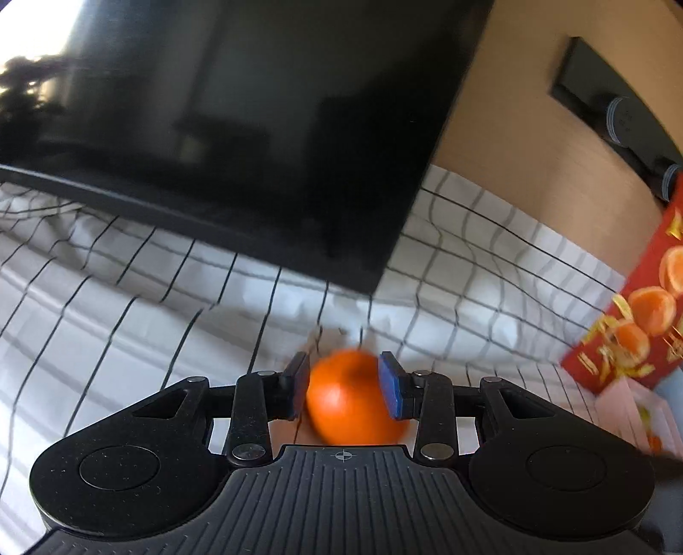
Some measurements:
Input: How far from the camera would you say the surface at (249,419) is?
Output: 2.9 inches
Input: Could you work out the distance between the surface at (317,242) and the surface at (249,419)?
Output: 5.7 inches
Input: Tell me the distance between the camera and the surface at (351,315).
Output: 11.6 inches
